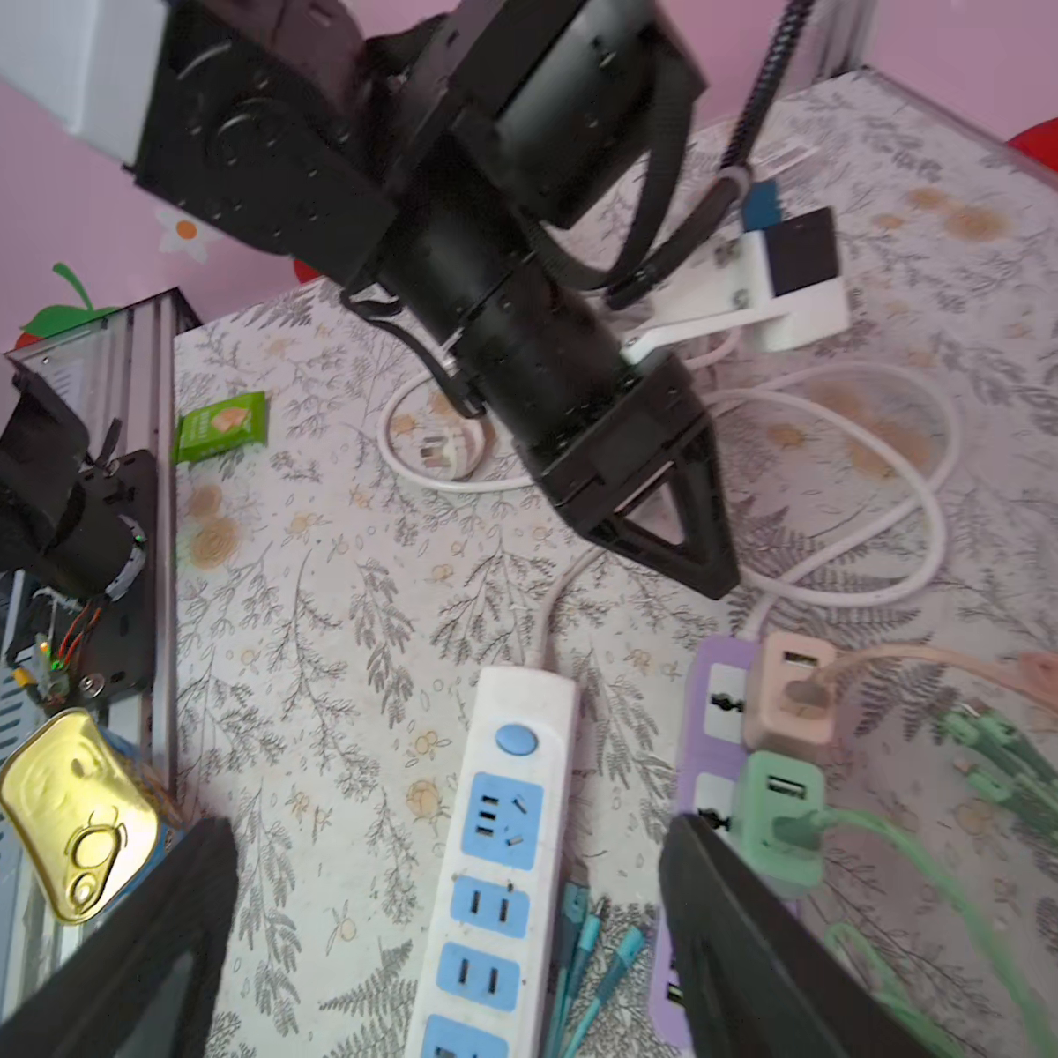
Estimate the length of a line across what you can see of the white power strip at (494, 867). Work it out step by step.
Physical span ≈ 5.1 cm
Edges: (443, 857), (556, 880)
Span in the image = √((556 − 443)² + (880 − 857)²) = 115 px
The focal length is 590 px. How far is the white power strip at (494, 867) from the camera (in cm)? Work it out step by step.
Distance from the camera = focal length × physical span ÷ span in the image = 590 × 5.1 ÷ 115 = 26.2 cm
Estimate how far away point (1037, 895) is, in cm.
24.6
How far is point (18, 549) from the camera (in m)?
0.349
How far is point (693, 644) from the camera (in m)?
0.329
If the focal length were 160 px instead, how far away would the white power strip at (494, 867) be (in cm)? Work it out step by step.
Distance from the camera = focal length × physical span ÷ span in the image = 160 × 5.1 ÷ 115 = 7.1 cm
